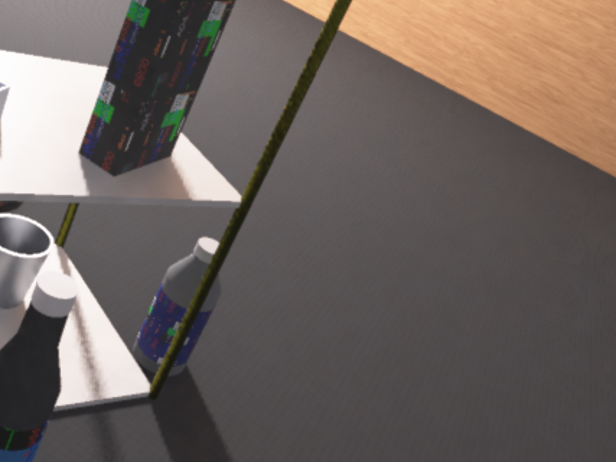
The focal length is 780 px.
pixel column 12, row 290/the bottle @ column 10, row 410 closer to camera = the bottle @ column 10, row 410
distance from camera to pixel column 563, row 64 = 110.0 inches
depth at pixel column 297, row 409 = 36.4 inches
